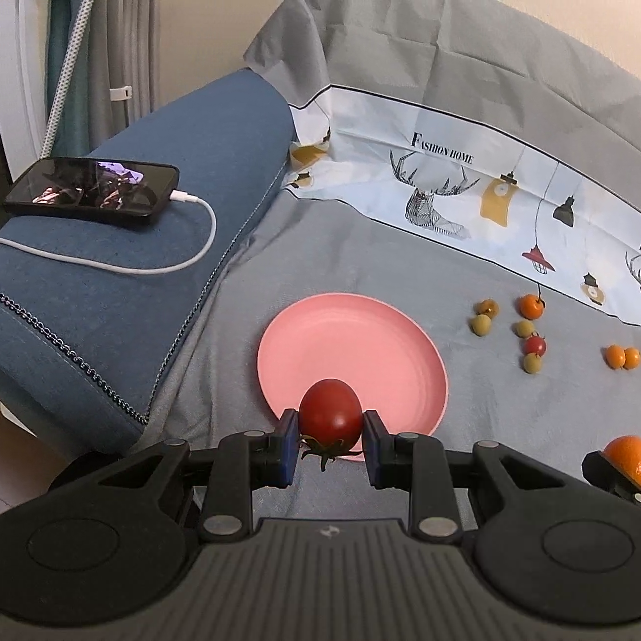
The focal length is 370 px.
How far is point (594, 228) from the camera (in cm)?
64.5
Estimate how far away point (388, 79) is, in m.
0.541
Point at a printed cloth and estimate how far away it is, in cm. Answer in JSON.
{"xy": [490, 196], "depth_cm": 64.7}
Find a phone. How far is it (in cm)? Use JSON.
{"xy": [93, 190], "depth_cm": 23.8}
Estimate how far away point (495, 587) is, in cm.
4.3
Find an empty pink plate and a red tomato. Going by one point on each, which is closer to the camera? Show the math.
Empty pink plate: at (342, 336), depth ≈ 40.7 cm
Red tomato: at (330, 413), depth ≈ 13.5 cm
Comparison: 13.5 < 40.7
Closer: red tomato
